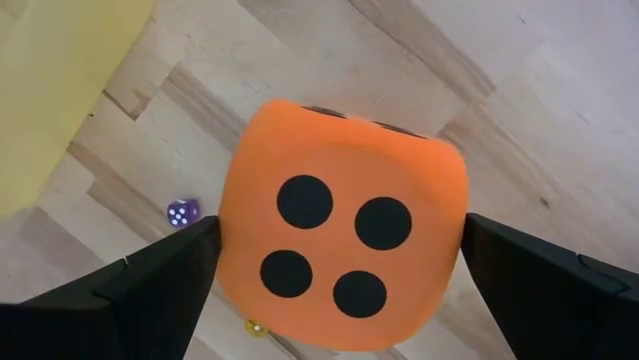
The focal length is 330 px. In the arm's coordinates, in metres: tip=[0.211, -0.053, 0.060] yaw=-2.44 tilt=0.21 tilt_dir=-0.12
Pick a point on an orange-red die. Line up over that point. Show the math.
Orange-red die: pixel (344, 199)
Going straight down, the gripper lands at: (346, 235)
Offset right in the picture ~ -0.001 m
Offset up in the picture ~ 0.014 m
Picture right, in the arm's axes = (cos(yaw), sin(yaw)) = (cos(-2.44), sin(-2.44)) = (-0.764, -0.645)
Picture up, in the arm's axes = (-sin(yaw), cos(yaw)) = (0.645, -0.764)
Move = offset right * picture right + offset up * picture up = -0.001 * (-0.764, -0.645) + 0.014 * (0.645, -0.764) = (0.010, -0.010) m
New position = tip + move = (0.211, -0.053) + (0.010, -0.010) = (0.221, -0.063) m
Length of the move = sqrt(0.010**2 + (-0.010)**2) = 0.014 m
Lined up to begin with (within 0.02 m)? 0.014 < 0.02, so yes
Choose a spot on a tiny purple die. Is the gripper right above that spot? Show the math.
Tiny purple die: pixel (183, 209)
Going straight down, the gripper lands at: (346, 235)
Offset right in the picture ~ -0.094 m
Offset up in the picture ~ -0.014 m (as if seen from straight overhead; perspective puts the point's pixel above the landing spot)
Picture right, in the arm's axes = (cos(yaw), sin(yaw)) = (cos(-2.44), sin(-2.44)) = (-0.764, -0.645)
Picture up, in the arm's axes = (-sin(yaw), cos(yaw)) = (0.645, -0.764)
Move = offset right * picture right + offset up * picture up = -0.094 * (-0.764, -0.645) + (-0.014) * (0.645, -0.764) = (0.063, 0.071) m
New position = tip + move = (0.211, -0.053) + (0.063, 0.071) = (0.274, 0.018) m
Length of the move = sqrt(0.063**2 + 0.071**2) = 0.095 m
Lined up (within 0.02 m)? 0.095 >= 0.02, so no
